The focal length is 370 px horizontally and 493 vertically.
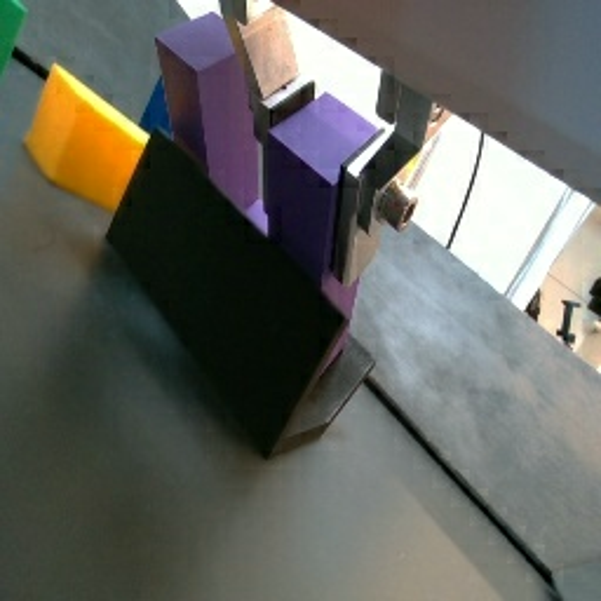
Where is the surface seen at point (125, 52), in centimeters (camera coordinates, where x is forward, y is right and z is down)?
(45.8, -21.1, -23.7)

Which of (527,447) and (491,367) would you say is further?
(491,367)

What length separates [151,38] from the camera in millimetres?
501

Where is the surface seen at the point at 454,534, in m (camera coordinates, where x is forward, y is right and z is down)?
(0.213, 0.094, 0.101)

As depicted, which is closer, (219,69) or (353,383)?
(219,69)

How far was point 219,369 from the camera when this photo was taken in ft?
0.479

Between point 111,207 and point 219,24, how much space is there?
0.107 m

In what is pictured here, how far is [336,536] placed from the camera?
127mm

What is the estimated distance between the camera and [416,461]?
0.922 ft

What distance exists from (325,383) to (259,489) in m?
0.082

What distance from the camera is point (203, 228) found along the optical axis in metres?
0.157

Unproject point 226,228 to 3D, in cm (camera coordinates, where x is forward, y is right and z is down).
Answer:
(15.2, -2.8, -2.3)

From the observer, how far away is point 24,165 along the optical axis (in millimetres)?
178

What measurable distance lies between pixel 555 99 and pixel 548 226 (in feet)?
1.649

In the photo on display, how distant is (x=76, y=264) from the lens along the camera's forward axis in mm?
143

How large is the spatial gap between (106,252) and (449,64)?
155 millimetres

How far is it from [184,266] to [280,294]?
4.8cm

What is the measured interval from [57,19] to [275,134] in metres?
0.399

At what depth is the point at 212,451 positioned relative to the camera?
0.115 meters

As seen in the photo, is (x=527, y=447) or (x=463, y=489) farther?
(x=527, y=447)

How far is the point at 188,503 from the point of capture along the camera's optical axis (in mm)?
93

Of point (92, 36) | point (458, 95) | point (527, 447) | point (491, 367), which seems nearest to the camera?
point (458, 95)

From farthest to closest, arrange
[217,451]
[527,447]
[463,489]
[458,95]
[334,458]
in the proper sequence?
[527,447] > [463,489] > [334,458] > [217,451] > [458,95]
